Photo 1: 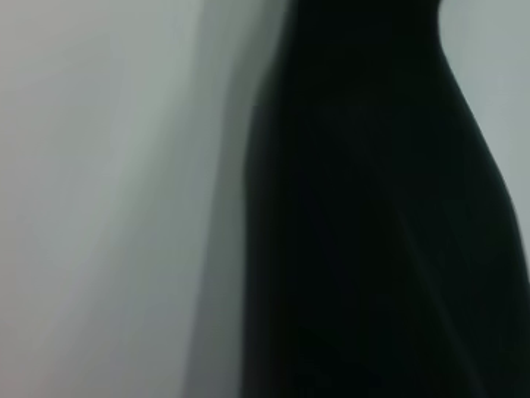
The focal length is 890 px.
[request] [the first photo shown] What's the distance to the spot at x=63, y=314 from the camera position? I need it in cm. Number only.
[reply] 16.6
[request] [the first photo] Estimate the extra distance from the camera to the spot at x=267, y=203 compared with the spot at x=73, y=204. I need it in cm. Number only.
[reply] 8.3
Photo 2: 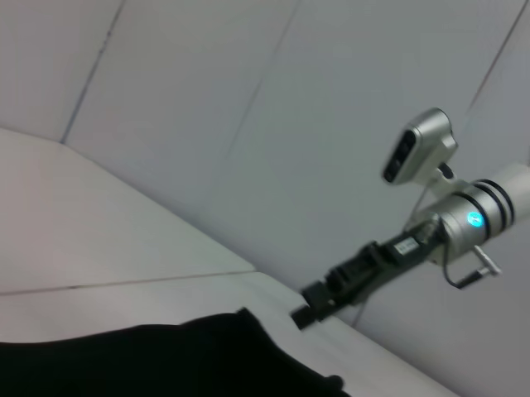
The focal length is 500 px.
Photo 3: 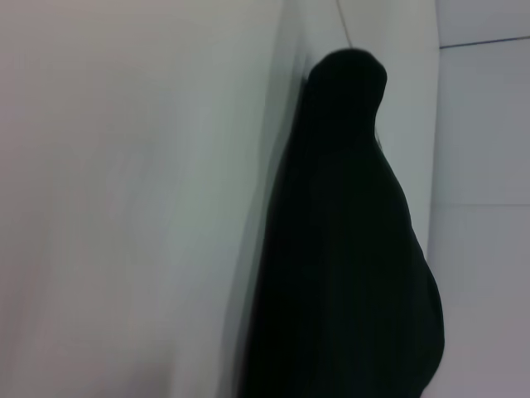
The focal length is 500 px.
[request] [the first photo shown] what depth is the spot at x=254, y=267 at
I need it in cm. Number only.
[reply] 24.2
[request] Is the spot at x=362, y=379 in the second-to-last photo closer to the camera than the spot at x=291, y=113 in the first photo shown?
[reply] no
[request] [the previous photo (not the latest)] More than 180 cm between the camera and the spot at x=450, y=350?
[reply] no
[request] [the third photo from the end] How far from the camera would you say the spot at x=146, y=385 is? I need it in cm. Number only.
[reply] 18.8
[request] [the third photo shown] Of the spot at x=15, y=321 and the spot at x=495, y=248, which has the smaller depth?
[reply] spot at x=15, y=321
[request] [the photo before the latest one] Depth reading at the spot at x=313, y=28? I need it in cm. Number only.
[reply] 93.6
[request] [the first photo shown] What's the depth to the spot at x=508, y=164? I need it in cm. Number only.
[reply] 65.5
